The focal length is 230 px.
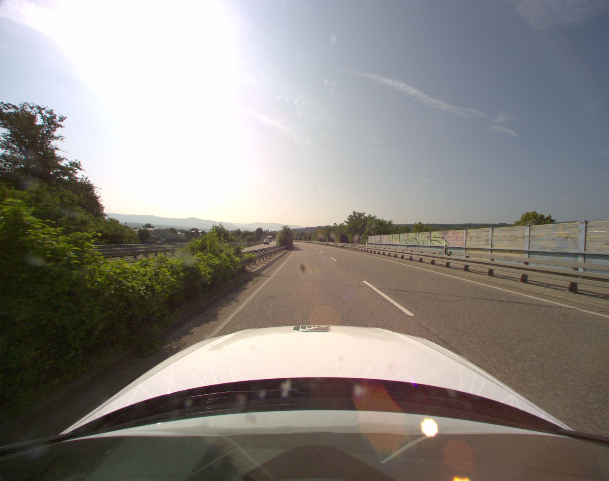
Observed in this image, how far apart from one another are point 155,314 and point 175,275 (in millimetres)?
746

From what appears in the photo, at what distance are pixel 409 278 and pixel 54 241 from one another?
9.13m

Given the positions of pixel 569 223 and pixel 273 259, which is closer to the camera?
pixel 569 223

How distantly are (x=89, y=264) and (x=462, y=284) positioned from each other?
29.5 feet

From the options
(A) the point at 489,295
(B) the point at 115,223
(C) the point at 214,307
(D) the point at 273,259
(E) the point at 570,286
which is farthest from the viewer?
(B) the point at 115,223

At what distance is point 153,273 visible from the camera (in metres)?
3.90

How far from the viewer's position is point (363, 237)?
3841 centimetres

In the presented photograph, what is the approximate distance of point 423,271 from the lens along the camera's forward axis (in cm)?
1040

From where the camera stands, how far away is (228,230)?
5220cm

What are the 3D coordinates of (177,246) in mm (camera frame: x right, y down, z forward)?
(-4555, 257, 7908)

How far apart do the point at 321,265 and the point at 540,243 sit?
993 centimetres

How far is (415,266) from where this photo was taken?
1217cm

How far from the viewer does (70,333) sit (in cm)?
250

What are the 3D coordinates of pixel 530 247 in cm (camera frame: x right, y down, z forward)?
(986, 36, 1013)

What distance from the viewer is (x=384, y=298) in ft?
19.4

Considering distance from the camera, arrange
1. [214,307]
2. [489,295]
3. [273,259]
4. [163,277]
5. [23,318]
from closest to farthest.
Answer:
1. [23,318]
2. [163,277]
3. [214,307]
4. [489,295]
5. [273,259]

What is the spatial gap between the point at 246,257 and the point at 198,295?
493cm

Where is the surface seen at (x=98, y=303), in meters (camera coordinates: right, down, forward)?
(-2.65, 0.79, 2.87)

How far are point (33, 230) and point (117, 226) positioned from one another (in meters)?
25.8

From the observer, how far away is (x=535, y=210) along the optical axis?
52.6 metres

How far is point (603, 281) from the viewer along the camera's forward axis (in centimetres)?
518

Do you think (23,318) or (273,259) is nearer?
(23,318)

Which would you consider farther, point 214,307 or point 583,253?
point 583,253
